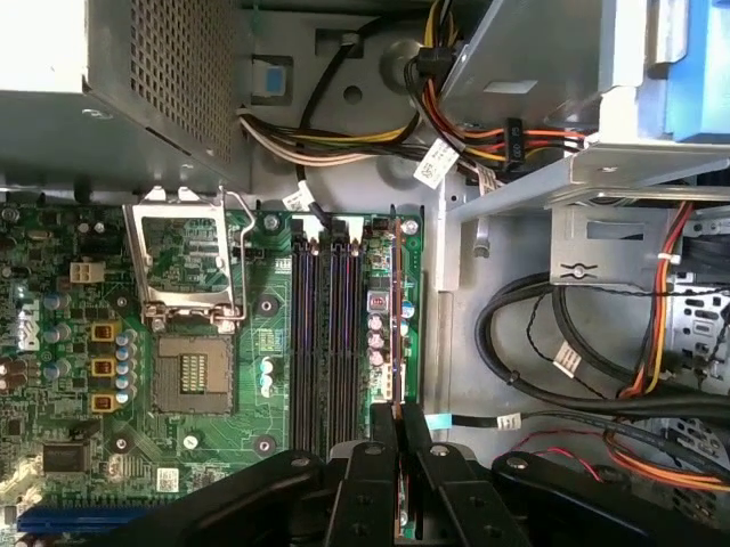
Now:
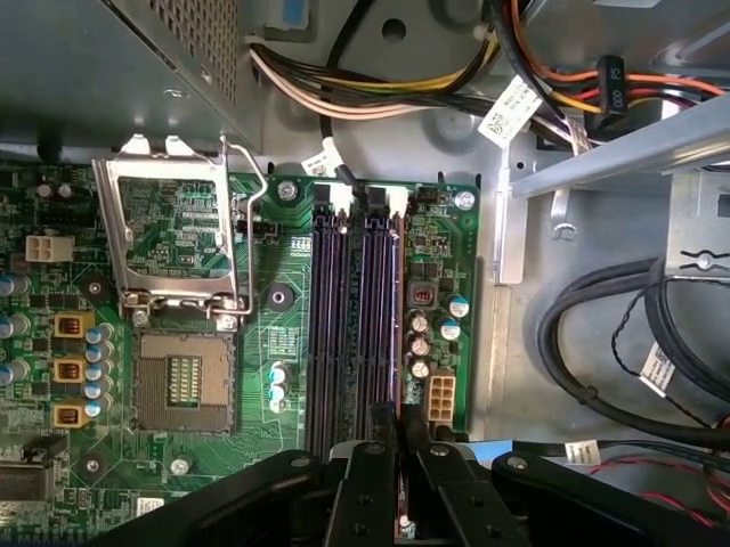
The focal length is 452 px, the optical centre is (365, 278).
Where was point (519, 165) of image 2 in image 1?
[453, 198]
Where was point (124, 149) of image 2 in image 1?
[147, 197]
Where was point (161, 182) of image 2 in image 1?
[173, 219]
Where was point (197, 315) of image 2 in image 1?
[203, 321]
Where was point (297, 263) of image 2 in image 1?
[280, 279]
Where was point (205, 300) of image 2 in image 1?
[209, 309]
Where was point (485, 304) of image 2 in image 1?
[431, 307]
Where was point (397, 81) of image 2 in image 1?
[355, 135]
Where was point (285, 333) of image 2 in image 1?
[272, 334]
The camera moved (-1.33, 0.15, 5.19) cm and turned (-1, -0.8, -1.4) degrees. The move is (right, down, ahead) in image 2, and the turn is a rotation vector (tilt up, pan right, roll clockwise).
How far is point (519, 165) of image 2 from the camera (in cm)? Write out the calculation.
In image 1: (453, 198)
Lens distortion: small
Corrected for the turn = (453, 198) rotated by (1, 0.8, 1.4) degrees = (462, 192)
Disparity in x = 462 - 519 = -57 px
Pixels from centre = 462 - 365 = 97 px
Depth = (focal length * move right - pixels from centre * move ahead) / disparity = (452 * (-1.33) - 97 * 5.19) / (-57) = (-601.16 - 503.43) / (-57) = -1104.59 / (-57) = 19.4 cm
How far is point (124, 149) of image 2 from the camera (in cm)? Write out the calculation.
In image 1: (147, 197)
Lens distortion: small
Corrected for the turn = (147, 197) rotated by (1, 0.8, 1.4) degrees = (156, 184)
Disparity in y = 184 - 149 = 35 px
Pixels from centre = 184 - 278 = -94 px
Depth = (focal length * move down - pixels from centre * move ahead) / disparity = (452 * 0.15 - (-94) * 5.19) / 35 = (67.8 - (-487.86)) / 35 = 555.66 / 35 = 15.9 cm
